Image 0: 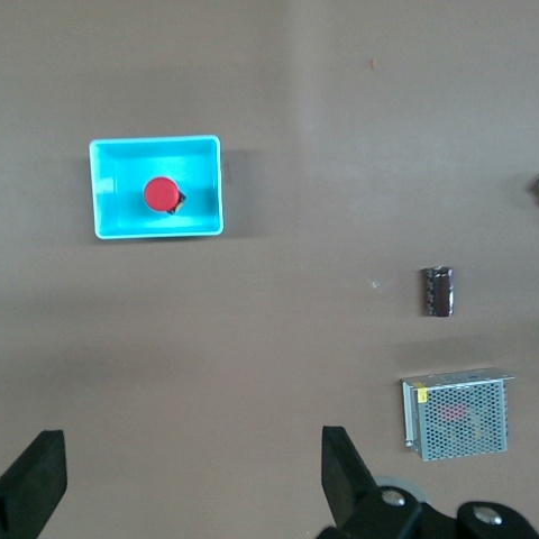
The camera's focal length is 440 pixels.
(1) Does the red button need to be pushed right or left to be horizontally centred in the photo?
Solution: Right.
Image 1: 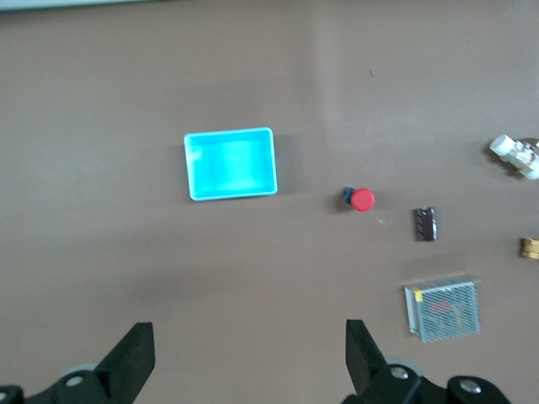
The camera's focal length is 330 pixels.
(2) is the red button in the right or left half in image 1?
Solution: Right.
